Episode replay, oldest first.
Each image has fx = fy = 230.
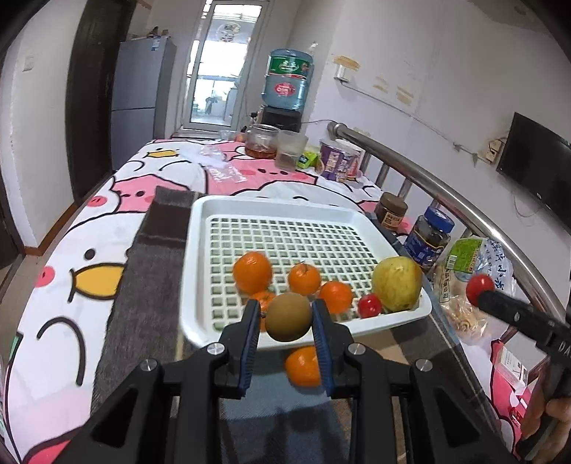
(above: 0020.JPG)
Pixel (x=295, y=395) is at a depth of 17 centimeters.
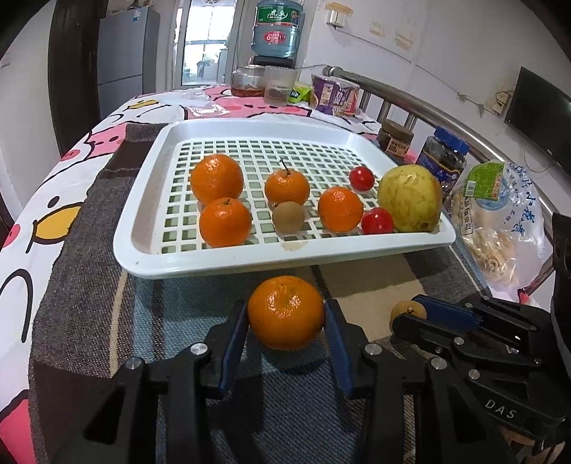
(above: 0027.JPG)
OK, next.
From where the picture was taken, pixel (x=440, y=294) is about 18 centimeters away.
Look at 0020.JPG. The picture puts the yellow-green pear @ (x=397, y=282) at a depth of 24 centimeters.
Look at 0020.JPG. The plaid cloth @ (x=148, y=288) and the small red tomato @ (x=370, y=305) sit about 26 centimeters from each other.
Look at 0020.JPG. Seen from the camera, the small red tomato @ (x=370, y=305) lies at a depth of 24 centimeters.
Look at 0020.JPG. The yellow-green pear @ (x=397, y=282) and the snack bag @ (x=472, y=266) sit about 17 centimeters from each other.
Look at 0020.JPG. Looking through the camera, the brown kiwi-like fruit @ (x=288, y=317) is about 10 centimeters away.
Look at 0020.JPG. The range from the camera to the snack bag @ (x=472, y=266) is 27 centimeters.
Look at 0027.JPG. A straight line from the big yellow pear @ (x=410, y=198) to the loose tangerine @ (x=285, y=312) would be 15 centimeters long.
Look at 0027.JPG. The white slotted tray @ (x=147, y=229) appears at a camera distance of 15 centimeters.
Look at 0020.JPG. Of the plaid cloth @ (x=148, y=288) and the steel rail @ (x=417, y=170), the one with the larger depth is the steel rail.
